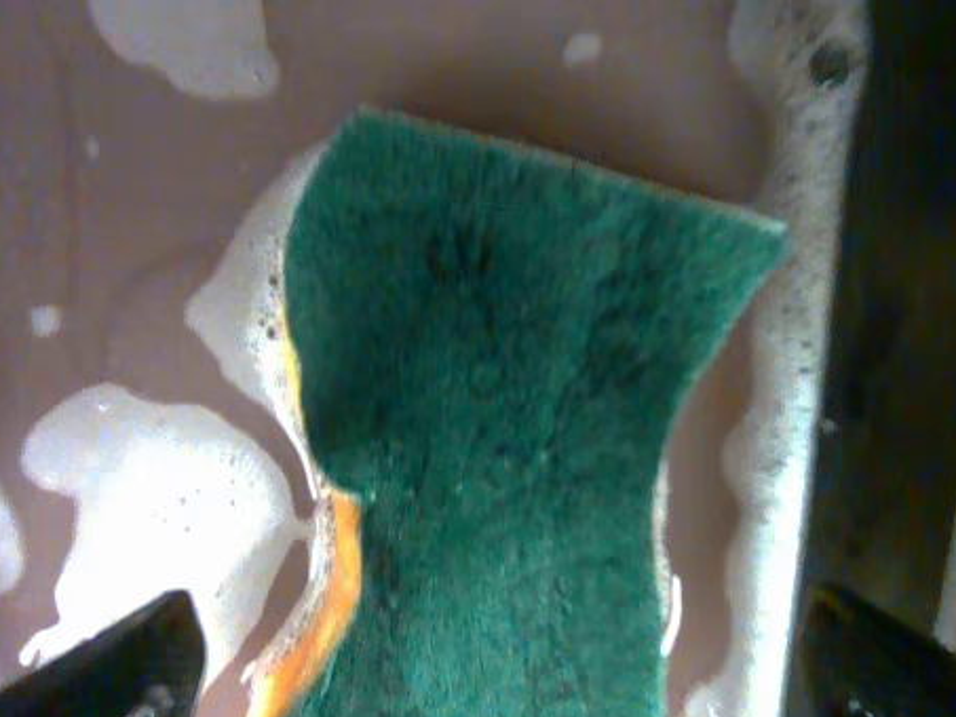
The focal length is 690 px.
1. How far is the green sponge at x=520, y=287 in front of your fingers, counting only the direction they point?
The green sponge at x=520, y=287 is 0.022 m ahead.
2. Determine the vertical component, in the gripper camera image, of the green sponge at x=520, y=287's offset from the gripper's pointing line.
A correction of 0.041 m up.
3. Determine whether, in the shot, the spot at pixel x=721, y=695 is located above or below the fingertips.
In the shot, the spot at pixel x=721, y=695 is below the fingertips.
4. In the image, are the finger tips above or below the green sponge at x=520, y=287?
In the image, the finger tips are below the green sponge at x=520, y=287.
